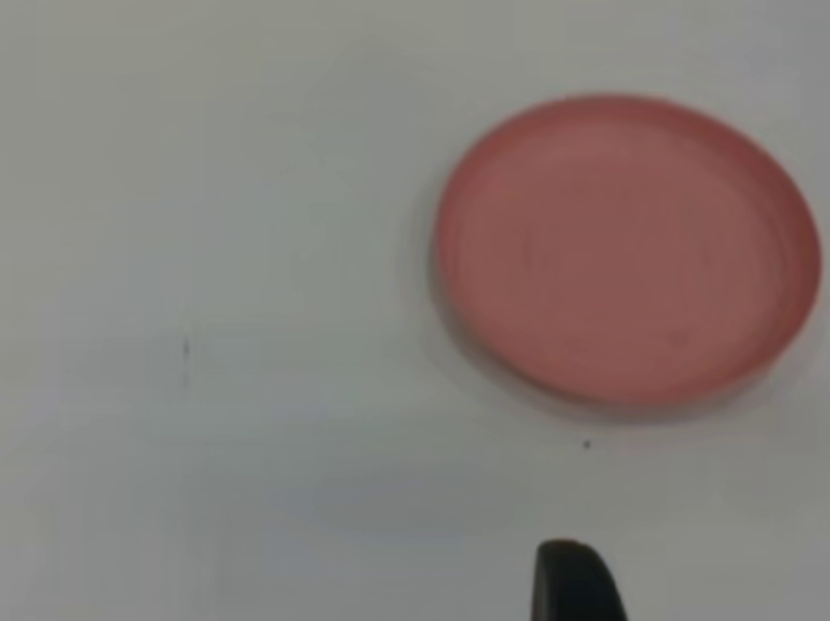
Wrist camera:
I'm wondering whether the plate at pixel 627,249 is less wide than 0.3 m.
yep
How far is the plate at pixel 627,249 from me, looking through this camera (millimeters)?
515
